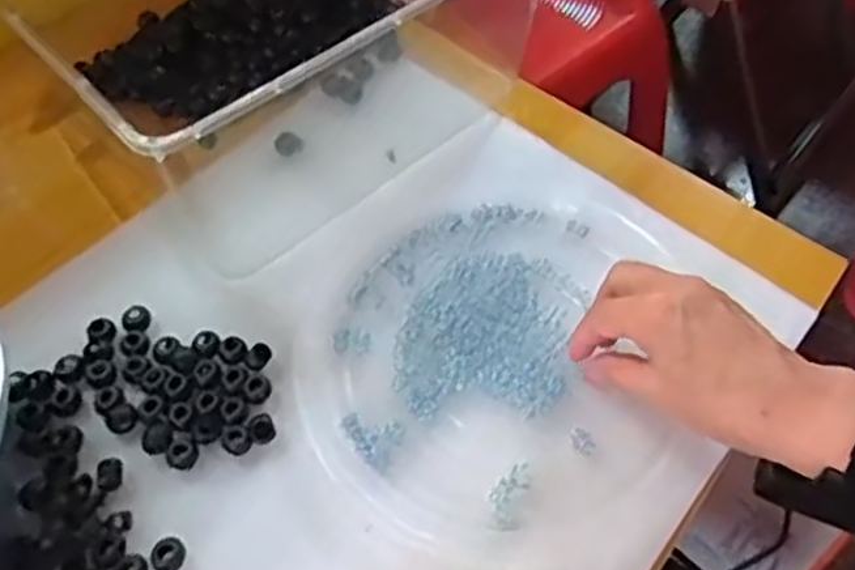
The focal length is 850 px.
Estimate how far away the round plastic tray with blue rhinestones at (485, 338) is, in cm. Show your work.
Edge pixels: (309, 430), (666, 430)
Real size ≈ 21.9 cm
Apparent size = 666 − 309 = 357 px
Distance from the camera = focal length × real size ÷ apparent size = 850 × 21.9 ÷ 357 = 52.1 cm
